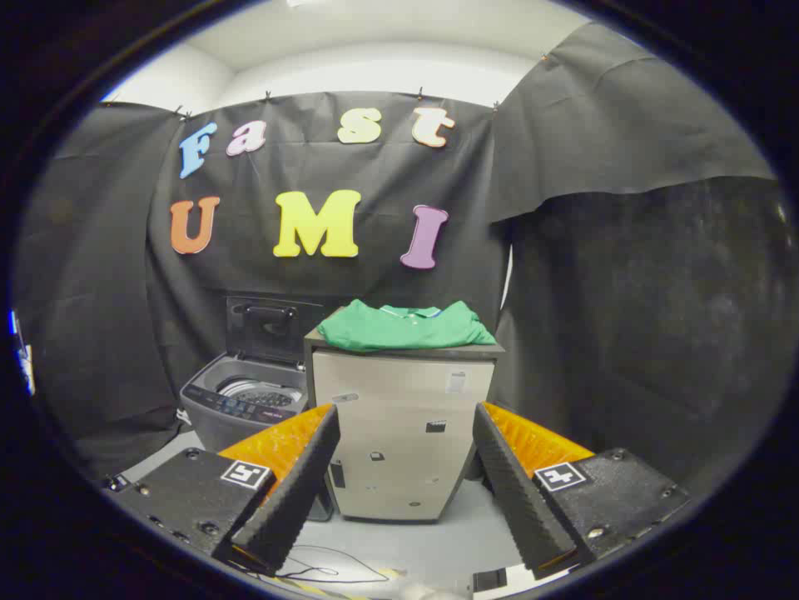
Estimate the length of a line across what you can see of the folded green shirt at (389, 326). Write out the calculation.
Physical size ≈ 33.1 cm
Endpoints: (317, 326), (484, 326)
Apparent size = 484 − 317 = 167 px
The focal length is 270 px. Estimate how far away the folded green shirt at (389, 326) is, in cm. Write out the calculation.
Depth = focal length × physical size ÷ apparent size = 270 × 33.1 ÷ 167 = 53.5 cm
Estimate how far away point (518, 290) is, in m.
0.97
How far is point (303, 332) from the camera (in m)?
0.76
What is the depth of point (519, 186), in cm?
80.3
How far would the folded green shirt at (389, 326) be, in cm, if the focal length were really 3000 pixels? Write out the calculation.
Depth = focal length × physical size ÷ apparent size = 3000 × 33.1 ÷ 167 = 594.6 cm
